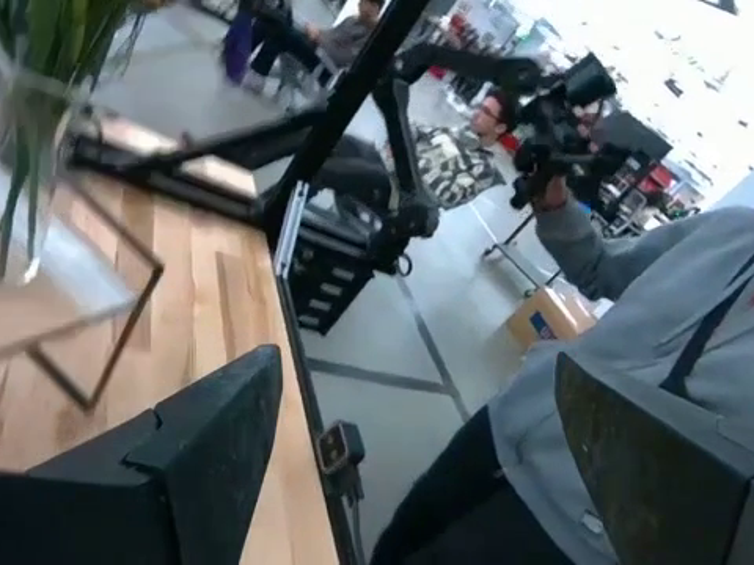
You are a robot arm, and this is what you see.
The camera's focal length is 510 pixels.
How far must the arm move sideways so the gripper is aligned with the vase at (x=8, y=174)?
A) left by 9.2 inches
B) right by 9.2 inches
A
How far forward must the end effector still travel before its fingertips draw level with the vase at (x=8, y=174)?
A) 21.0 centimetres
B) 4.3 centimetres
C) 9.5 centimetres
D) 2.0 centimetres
A
